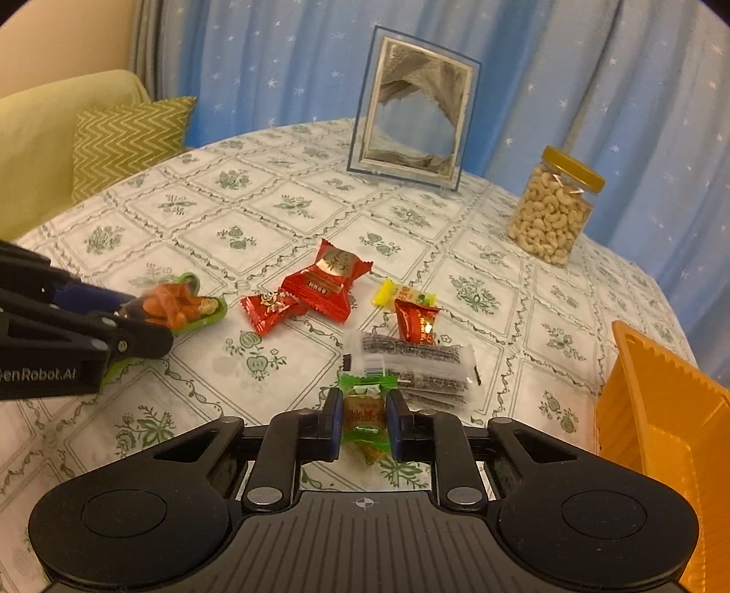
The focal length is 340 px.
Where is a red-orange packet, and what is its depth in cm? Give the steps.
Location: (418, 322)
Endpoints: (397, 320), (433, 324)
Apparent span = sqrt((433 - 397)**2 + (324 - 320)**2) = 36 px
Real span ~ 2.5 cm
Depth = focal length * real span / apparent span = 340 * 2.5 / 36 = 23.6 cm
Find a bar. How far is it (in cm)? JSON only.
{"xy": [183, 306], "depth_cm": 17.4}
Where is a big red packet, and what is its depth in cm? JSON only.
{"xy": [326, 281], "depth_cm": 22.9}
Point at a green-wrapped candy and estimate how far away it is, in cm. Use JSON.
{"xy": [365, 408], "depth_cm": 12.8}
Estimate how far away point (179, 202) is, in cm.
31.0
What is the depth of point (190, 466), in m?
0.062
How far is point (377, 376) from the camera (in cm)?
18.2
